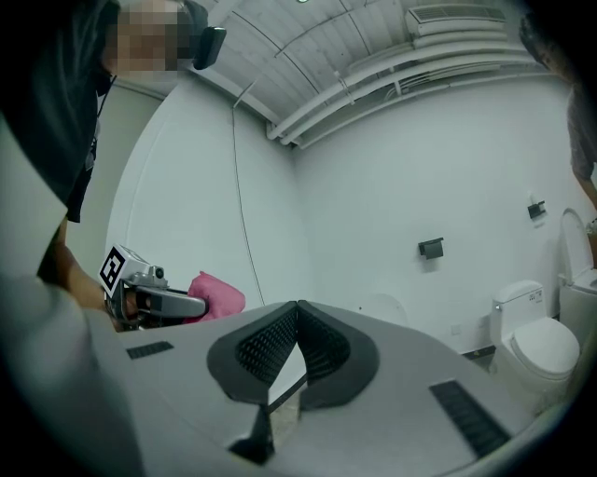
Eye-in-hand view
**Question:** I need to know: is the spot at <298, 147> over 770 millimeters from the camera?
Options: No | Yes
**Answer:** Yes

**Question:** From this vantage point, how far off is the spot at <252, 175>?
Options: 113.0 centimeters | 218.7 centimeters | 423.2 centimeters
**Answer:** 113.0 centimeters

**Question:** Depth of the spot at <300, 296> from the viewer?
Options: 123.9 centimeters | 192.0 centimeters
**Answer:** 123.9 centimeters

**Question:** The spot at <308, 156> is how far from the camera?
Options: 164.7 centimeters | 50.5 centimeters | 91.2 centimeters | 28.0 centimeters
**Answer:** 164.7 centimeters

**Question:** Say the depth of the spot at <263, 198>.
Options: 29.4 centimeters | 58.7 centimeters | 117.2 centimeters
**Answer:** 117.2 centimeters

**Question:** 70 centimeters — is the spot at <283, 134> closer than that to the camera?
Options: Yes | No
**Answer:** No

